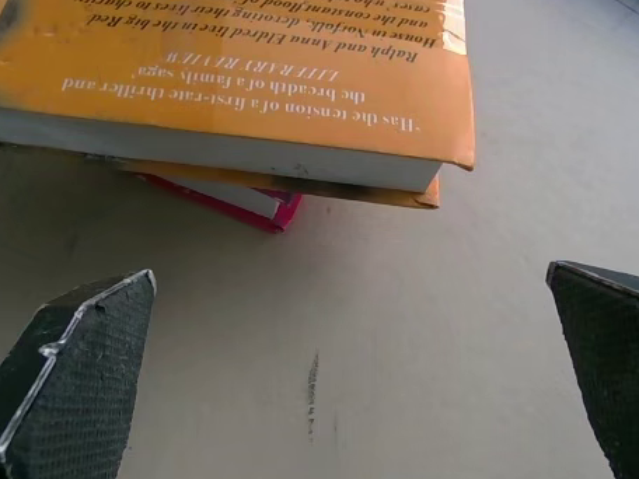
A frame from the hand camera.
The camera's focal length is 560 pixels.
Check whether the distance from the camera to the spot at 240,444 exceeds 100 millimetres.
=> yes
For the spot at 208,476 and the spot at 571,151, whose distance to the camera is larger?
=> the spot at 571,151
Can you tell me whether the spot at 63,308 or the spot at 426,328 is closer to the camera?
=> the spot at 63,308
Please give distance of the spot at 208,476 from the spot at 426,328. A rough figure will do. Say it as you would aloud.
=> seventy-eight millimetres
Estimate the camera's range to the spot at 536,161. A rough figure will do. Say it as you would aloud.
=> two hundred fourteen millimetres
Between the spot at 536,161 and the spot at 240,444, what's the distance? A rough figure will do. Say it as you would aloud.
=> one hundred forty-nine millimetres
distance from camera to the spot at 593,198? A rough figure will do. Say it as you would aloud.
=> two hundred twelve millimetres
